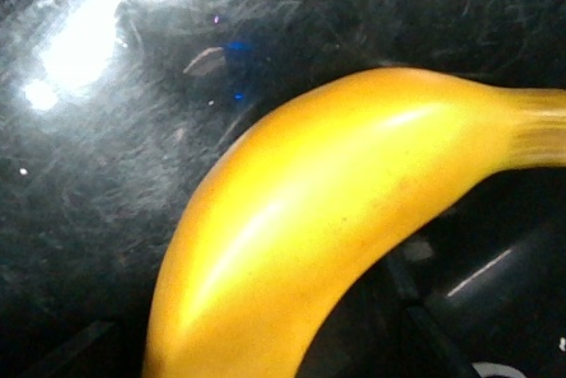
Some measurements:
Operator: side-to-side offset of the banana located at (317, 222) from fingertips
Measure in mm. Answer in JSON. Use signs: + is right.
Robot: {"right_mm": 15}
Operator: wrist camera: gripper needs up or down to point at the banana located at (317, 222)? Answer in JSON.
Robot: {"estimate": "up"}
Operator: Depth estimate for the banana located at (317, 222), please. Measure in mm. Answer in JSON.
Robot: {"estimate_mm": 93}
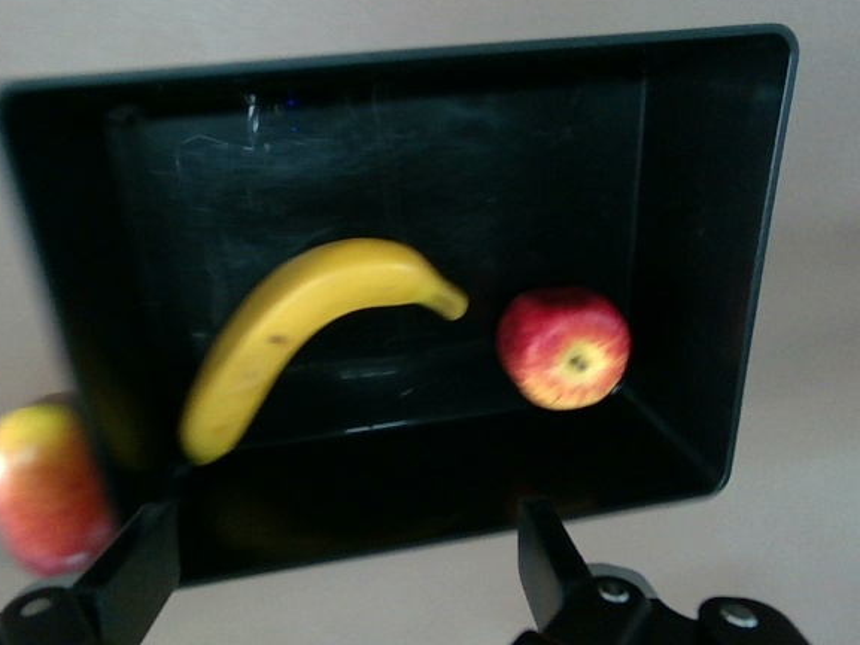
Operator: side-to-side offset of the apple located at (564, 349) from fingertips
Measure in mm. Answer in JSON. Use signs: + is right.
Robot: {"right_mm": 106}
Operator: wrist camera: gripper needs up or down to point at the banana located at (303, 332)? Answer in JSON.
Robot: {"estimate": "up"}
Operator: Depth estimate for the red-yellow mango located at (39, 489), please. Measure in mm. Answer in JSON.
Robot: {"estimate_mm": 311}
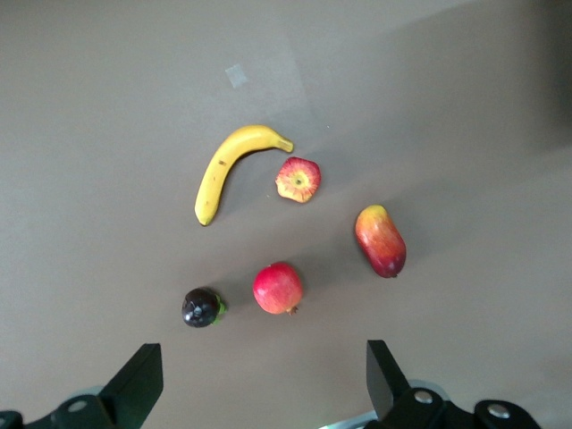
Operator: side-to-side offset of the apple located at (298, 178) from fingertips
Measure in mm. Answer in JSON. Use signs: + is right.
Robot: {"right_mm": 23}
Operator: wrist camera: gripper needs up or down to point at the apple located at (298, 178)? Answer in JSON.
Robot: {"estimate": "up"}
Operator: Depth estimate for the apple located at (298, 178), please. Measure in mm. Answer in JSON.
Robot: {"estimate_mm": 502}
